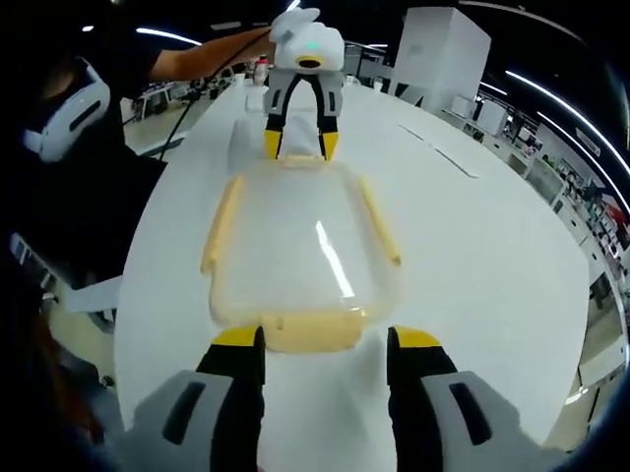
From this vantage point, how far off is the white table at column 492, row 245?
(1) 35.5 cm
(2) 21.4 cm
2
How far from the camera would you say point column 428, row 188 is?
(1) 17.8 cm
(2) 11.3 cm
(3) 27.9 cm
3
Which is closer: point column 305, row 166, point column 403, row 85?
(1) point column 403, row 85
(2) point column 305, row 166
2
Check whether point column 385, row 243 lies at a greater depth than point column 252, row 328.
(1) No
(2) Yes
2
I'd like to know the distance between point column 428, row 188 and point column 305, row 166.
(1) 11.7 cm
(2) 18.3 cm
2
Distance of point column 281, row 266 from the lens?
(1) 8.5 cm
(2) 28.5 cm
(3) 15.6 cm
3
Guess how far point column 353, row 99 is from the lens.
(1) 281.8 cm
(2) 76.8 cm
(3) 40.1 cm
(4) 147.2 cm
2
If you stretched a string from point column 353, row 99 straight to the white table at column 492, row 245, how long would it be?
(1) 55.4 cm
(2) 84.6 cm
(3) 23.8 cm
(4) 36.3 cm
2
